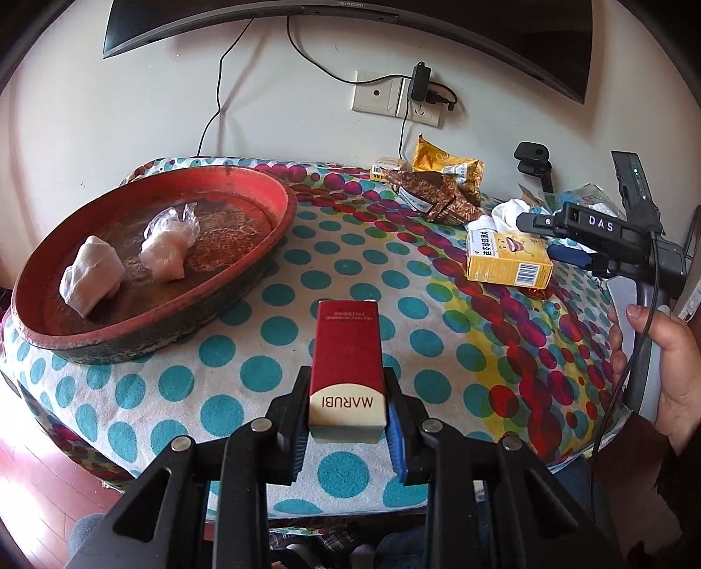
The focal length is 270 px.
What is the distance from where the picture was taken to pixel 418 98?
1.138ft

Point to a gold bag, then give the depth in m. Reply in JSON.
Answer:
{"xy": [447, 166], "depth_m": 0.313}

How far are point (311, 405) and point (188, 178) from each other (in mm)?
378

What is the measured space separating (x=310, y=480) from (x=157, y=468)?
0.248ft

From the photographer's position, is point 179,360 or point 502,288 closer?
point 179,360

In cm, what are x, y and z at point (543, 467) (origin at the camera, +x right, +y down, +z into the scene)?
(5.7, 4.8, 5.1)

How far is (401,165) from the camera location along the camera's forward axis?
40.3cm

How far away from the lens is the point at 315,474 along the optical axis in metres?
0.11

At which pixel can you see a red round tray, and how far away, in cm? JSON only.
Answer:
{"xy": [246, 184], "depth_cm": 30.8}

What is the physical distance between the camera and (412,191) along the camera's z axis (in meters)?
0.28

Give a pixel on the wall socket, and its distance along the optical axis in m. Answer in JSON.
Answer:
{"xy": [394, 99], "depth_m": 0.384}

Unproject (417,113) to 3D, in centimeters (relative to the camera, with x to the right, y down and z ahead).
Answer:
(13.5, -35.6, 40.1)

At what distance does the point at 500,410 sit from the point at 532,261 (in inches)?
5.72

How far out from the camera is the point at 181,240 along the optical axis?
18.9 cm

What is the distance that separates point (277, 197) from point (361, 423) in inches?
9.87

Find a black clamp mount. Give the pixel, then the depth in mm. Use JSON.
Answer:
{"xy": [532, 160], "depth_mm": 385}

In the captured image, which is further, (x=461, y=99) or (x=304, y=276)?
(x=461, y=99)

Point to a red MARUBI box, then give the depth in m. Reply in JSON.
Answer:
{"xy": [347, 363], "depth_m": 0.104}

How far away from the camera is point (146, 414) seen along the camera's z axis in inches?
4.32

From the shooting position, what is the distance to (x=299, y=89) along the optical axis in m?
0.38

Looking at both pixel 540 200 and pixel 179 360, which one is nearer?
pixel 179 360

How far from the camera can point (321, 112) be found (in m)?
0.41
